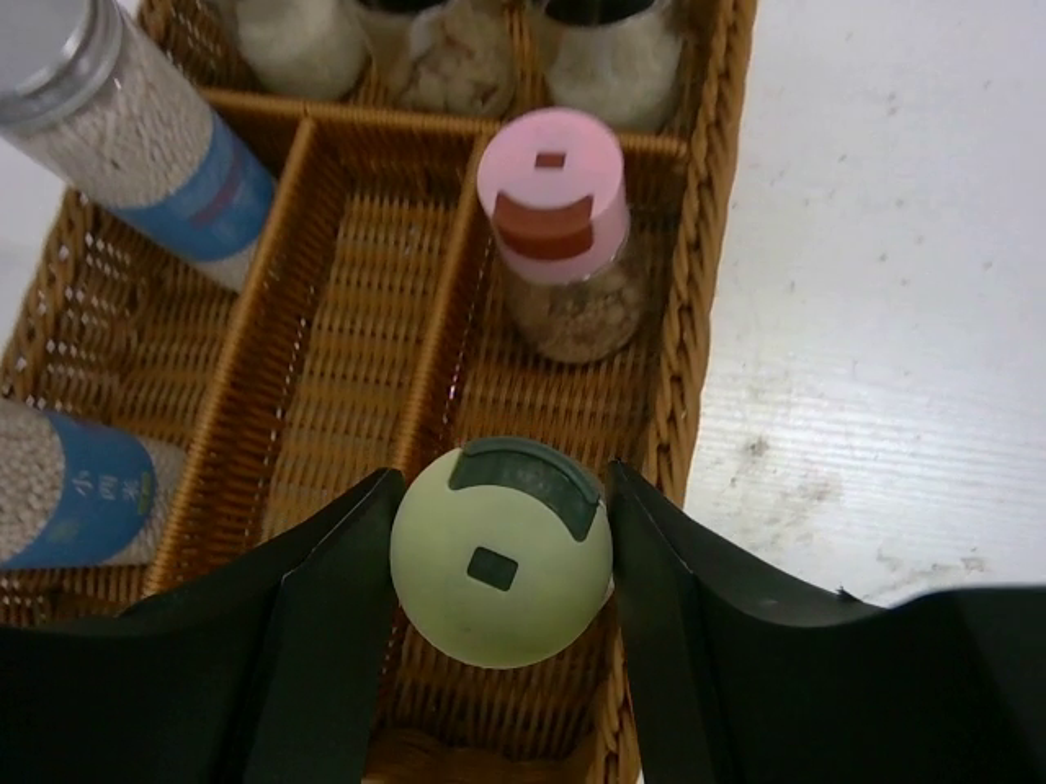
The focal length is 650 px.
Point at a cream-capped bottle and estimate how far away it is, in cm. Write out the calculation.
Pixel: (502, 564)
Edges: (501, 438), (501, 668)
Apparent size = 668 − 438 = 230 px
True size ≈ 4.5 cm
Distance from the camera = focal length × true size ÷ apparent size = 650 × 4.5 ÷ 230 = 12.7 cm
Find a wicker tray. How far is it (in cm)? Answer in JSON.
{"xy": [701, 312], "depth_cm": 23.9}
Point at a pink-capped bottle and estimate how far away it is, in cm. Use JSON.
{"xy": [551, 221], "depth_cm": 19.6}
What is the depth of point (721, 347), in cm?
29.9
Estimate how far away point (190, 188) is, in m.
0.247
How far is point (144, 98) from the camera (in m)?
0.214
